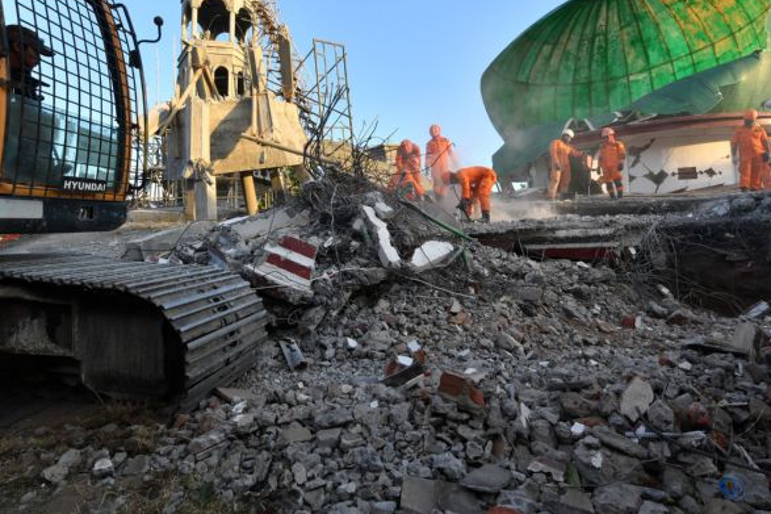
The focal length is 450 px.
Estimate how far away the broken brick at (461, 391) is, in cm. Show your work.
Endpoints: (439, 379), (485, 403)
Real size ≈ 26.0 cm
Size in pixels = √((485 - 439)² + (403 - 379)²) = 52 px
Depth = focal length × real size / size in pixels = 450 × 26.0 / 52 = 225.0 cm
